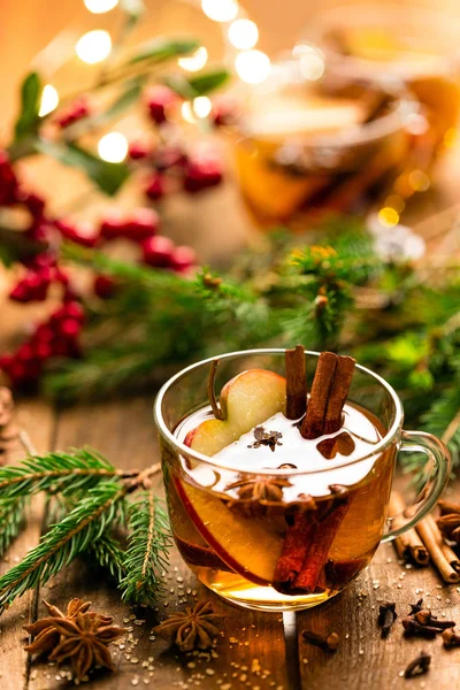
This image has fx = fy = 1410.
- I'd like the distance from the camera to the apple slice at (x=234, y=535). Give it in m.
- 0.521 metres.
- How far away from the viewer does the cinnamon stick at (x=320, y=549) sit? Give it in m.
- 0.525 metres.
- Let me check the distance from the star anise on table at (x=76, y=637) to the apple slice at (x=234, y=535). Give it in m.
- 0.074 metres.
- Let's figure out how wide the glass mug at (x=262, y=523) is. Give it in m.
- 0.106 metres.
- How far should the jaws open to grab the star anise on table at (x=76, y=637)? Give it in m.
- 0.030 metres.
